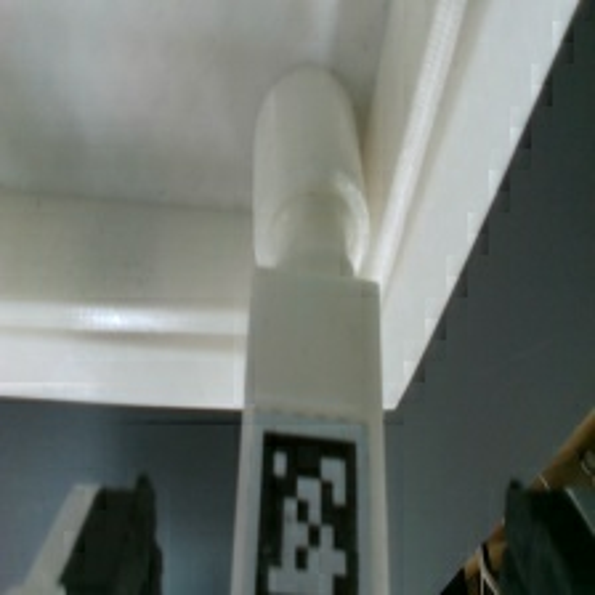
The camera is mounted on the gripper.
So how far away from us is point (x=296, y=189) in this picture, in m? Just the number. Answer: 0.109
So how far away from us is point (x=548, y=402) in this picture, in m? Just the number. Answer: 0.239
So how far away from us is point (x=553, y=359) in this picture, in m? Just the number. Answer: 0.219
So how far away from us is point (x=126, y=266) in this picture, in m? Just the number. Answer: 0.131
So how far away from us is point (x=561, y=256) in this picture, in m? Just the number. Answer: 0.181
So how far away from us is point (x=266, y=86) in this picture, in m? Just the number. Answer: 0.128
